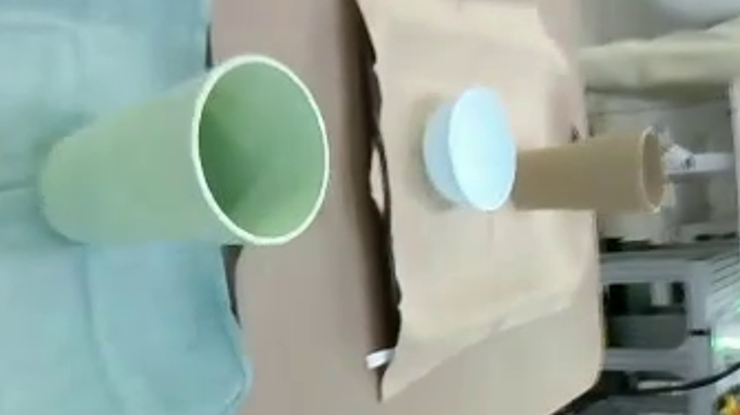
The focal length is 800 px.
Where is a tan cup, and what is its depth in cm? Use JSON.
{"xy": [608, 173], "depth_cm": 78.0}
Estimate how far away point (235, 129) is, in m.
0.41
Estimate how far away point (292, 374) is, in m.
0.61
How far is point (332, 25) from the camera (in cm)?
64.1
